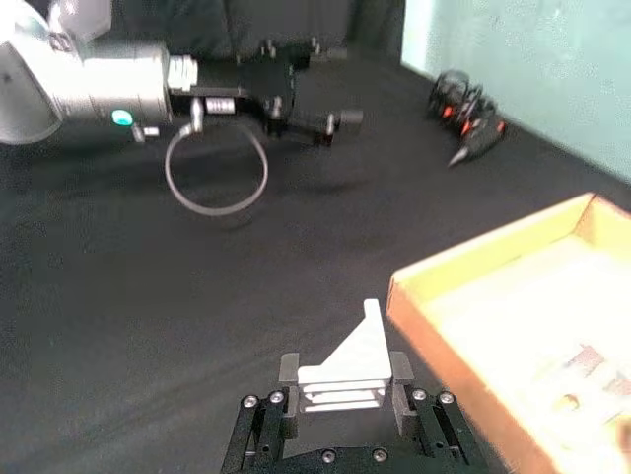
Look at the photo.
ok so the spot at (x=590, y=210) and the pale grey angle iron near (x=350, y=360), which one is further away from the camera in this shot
The spot at (x=590, y=210).
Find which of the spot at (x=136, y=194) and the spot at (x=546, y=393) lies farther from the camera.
The spot at (x=136, y=194).
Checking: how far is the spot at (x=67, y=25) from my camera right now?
0.26m.
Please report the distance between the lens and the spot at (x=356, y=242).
0.34m.
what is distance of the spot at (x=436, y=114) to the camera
0.52m.
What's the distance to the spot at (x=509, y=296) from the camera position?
0.29m.
